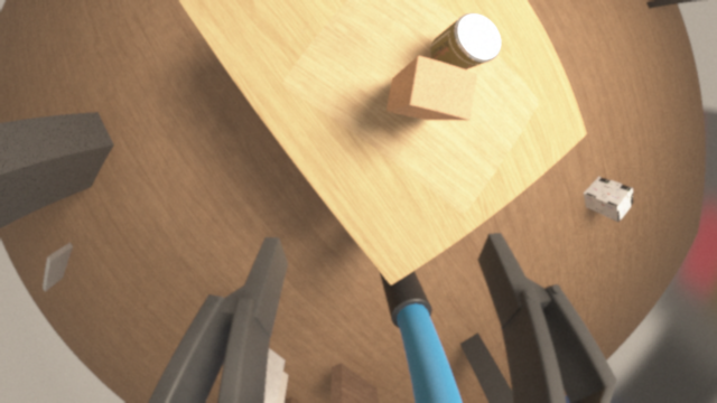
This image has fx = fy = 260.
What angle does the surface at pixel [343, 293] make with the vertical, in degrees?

90 degrees

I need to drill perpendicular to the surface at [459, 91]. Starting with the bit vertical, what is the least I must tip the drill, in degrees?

0 degrees

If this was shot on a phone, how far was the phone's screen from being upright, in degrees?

73 degrees

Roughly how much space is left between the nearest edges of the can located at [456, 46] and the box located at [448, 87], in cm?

3.6cm

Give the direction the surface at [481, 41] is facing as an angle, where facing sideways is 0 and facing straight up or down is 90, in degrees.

90 degrees

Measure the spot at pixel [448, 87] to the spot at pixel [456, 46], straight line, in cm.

9.4cm

